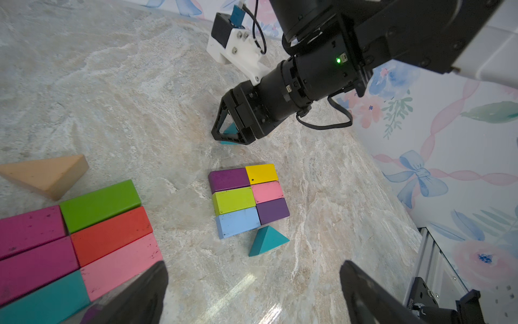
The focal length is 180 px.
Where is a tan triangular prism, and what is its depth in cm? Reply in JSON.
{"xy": [48, 175], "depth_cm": 16.1}
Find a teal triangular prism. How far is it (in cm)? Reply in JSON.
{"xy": [266, 241], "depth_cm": 24.4}
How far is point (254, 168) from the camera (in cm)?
30.4
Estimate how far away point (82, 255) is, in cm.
16.3
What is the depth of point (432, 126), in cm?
49.8
